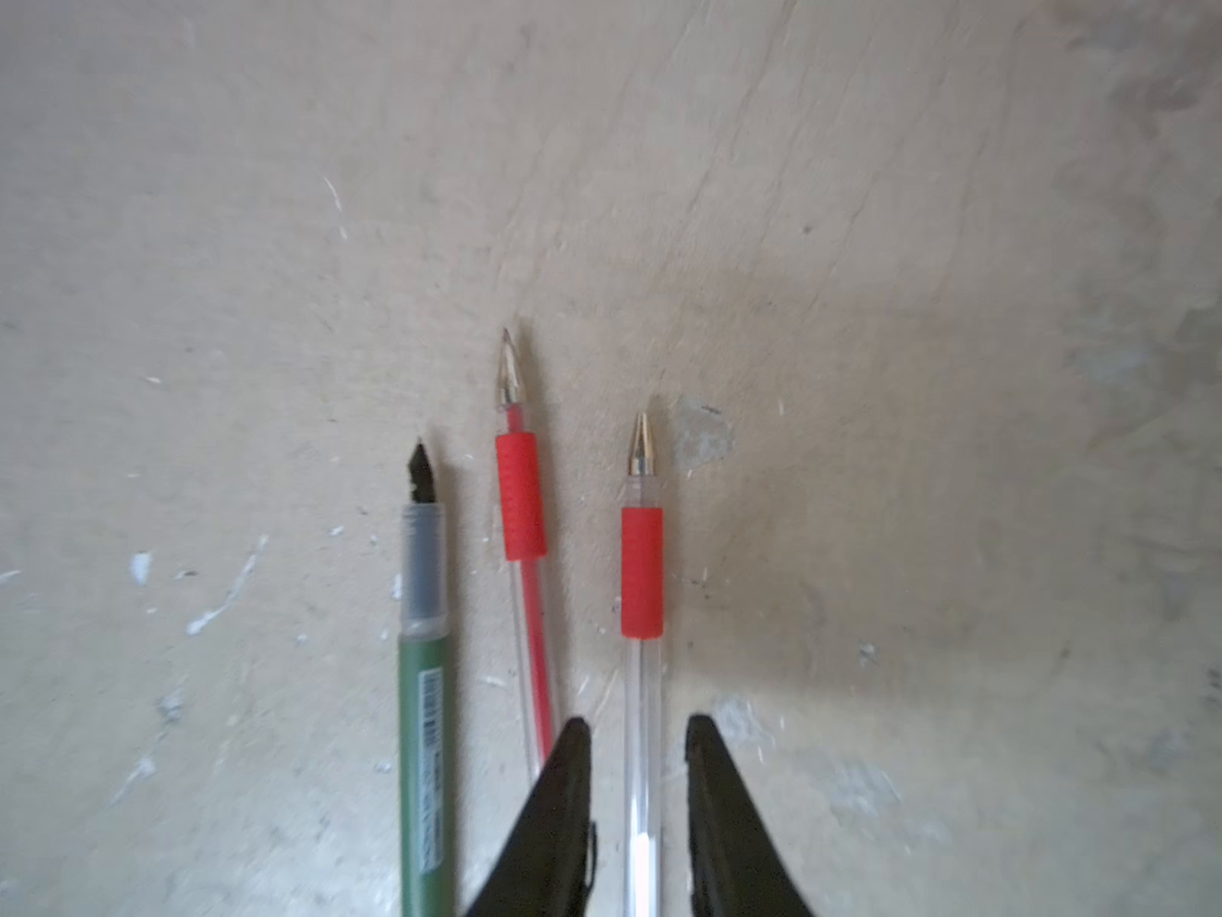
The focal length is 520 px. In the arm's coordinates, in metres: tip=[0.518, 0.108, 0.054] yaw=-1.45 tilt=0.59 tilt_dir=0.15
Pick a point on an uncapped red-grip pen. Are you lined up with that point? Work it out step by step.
Uncapped red-grip pen: at (641, 571)
Going straight down, the gripper lands at: (637, 692)
Gap right in the image ≈ 0.000 m
Gap up in the image ≈ 0.028 m
Image right, in the arm's axes = (cos(yaw), sin(yaw)) = (cos(-1.45), sin(-1.45)) = (0.121, -0.993)
Image up, in the arm's axes = (-sin(yaw), cos(yaw)) = (0.993, 0.121)
Move = gap right × image right + gap up × image up = 0.000 × (0.121, -0.993) + 0.028 × (0.993, 0.121) = (0.028, 0.003) m
Goal = tip + move = (0.518, 0.108) + (0.028, 0.003) = (0.546, 0.111) m
Distance to move = √(0.028² + 0.003²) = 0.028 m
Lined up (within 0.02 m)? 0.028 ≥ 0.02, so no
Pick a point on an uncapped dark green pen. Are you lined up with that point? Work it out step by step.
Uncapped dark green pen: at (421, 714)
Going straight down, the gripper lands at: (637, 692)
Gap right in the image ≈ -0.051 m
Gap up in the image ≈ -0.003 m
Image right, in the arm's axes = (cos(yaw), sin(yaw)) = (cos(-1.45), sin(-1.45)) = (0.121, -0.993)
Image up, in the arm's axes = (-sin(yaw), cos(yaw)) = (0.993, 0.121)
Move = gap right × image right + gap up × image up = -0.051 × (0.121, -0.993) + (-0.003) × (0.993, 0.121) = (-0.009, 0.050) m
Goal = tip + move = (0.518, 0.108) + (-0.009, 0.050) = (0.509, 0.158) m
Distance to move = √((-0.009)² + 0.050²) = 0.051 m
Lined up (within 0.02 m)? 0.051 ≥ 0.02, so no
